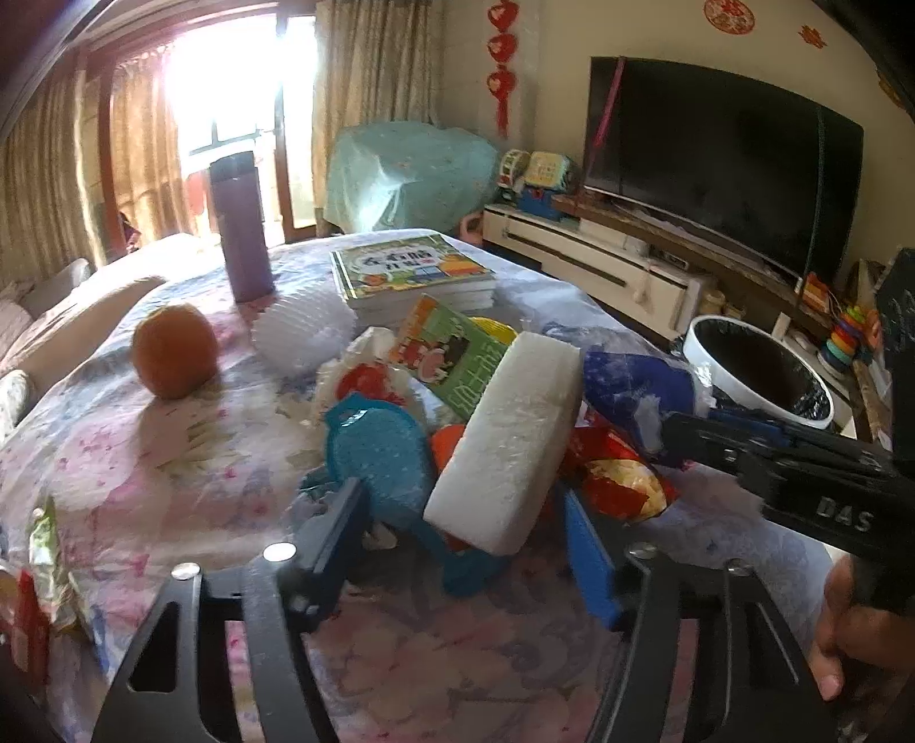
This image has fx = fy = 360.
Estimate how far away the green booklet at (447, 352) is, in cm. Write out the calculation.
Actual span ≈ 4.4 cm
Edges: (425, 384), (472, 320)
Apparent span = sqrt((472 - 425)^2 + (384 - 320)^2) = 79 px
Depth = focal length * actual span / apparent span = 360 * 4.4 / 79 = 20.1 cm
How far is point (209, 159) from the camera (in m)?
2.132
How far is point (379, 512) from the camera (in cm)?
13.8
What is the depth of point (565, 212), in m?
1.315
